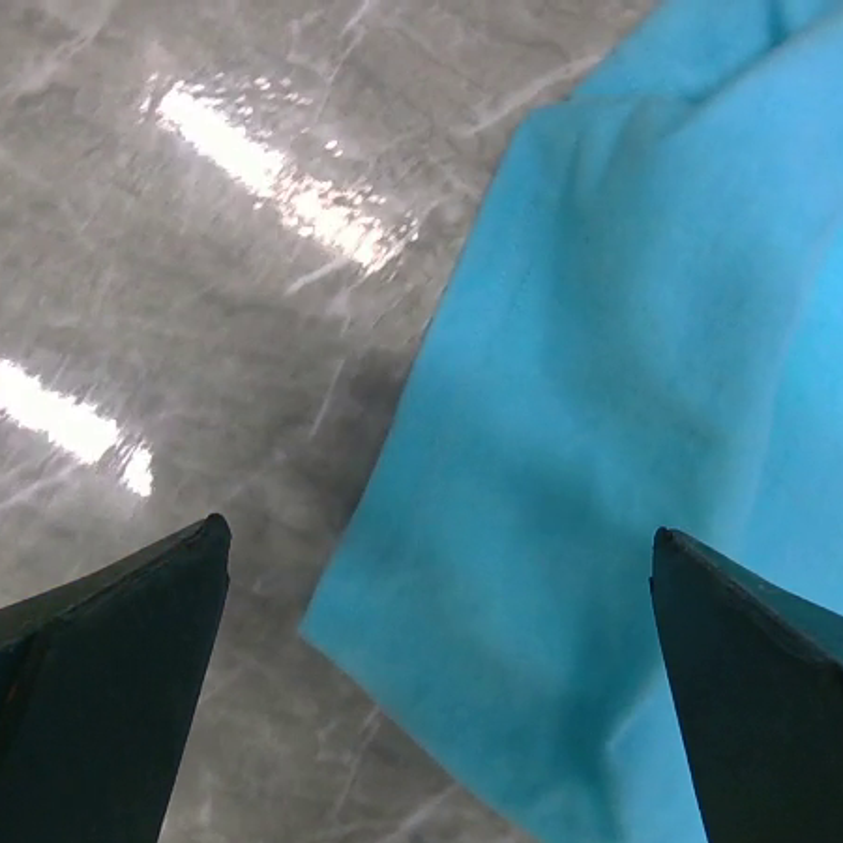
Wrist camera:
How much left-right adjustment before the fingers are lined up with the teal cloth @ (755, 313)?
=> Right: 8.2 cm
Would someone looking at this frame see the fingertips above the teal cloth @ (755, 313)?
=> No
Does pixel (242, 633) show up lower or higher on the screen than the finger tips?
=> Lower
